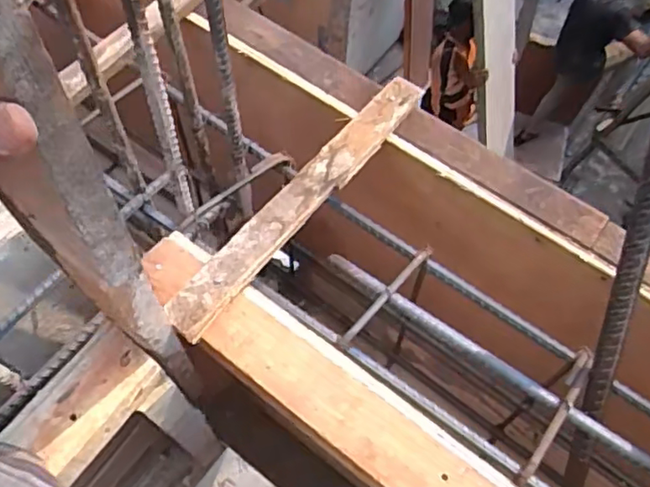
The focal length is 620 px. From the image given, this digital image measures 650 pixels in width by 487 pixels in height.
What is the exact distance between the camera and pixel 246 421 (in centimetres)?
80.5

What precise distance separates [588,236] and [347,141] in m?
0.236

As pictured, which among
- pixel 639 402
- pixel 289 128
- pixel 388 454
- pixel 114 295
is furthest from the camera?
pixel 289 128

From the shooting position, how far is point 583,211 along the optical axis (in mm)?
566

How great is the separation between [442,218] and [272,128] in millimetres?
225

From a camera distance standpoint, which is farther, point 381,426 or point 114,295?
point 381,426

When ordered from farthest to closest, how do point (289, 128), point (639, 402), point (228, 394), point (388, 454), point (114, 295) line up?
point (228, 394)
point (289, 128)
point (639, 402)
point (388, 454)
point (114, 295)

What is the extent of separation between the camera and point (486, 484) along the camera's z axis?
451 mm

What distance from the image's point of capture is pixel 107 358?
48.6cm

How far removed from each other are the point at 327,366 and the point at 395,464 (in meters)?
0.090

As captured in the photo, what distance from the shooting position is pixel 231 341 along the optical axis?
0.491 metres

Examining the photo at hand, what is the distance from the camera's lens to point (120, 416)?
482 mm

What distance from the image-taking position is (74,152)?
0.262m

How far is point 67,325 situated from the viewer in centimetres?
67.8

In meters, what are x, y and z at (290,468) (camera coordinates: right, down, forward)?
(-0.044, 0.290, 0.796)

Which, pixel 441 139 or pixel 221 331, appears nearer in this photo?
pixel 221 331

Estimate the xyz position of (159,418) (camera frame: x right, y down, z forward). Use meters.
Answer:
(-0.146, 0.154, 0.541)

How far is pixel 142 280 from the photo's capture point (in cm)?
38.6

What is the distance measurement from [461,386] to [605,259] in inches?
15.13

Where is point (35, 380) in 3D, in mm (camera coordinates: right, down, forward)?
(-240, 114, 511)

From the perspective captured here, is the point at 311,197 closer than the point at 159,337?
No

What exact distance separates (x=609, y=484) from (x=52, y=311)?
2.081 ft

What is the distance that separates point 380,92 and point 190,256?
0.803 ft
